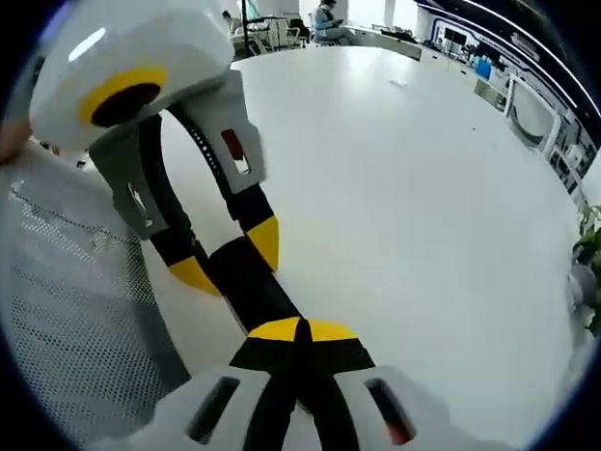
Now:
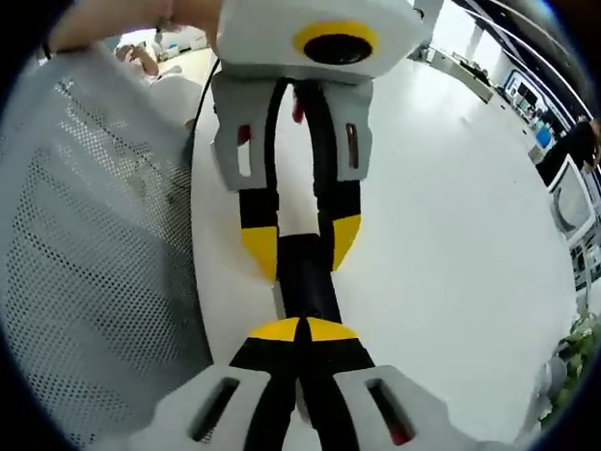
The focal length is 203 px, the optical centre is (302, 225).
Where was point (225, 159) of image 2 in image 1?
[129, 217]
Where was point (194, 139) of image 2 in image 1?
hidden
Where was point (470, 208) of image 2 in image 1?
[422, 160]
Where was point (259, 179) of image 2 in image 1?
[159, 223]
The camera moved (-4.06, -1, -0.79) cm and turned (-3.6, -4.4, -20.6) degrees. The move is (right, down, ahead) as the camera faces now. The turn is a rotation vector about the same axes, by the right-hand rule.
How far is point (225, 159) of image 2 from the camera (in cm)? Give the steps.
Match in image 1: (129, 217)
Lens distortion: too large to triangulate
Estimated depth: about 9.9 cm
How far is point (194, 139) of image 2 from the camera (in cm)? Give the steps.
Match in image 1: hidden, so can't triangulate
Estimated depth: about 21.9 cm
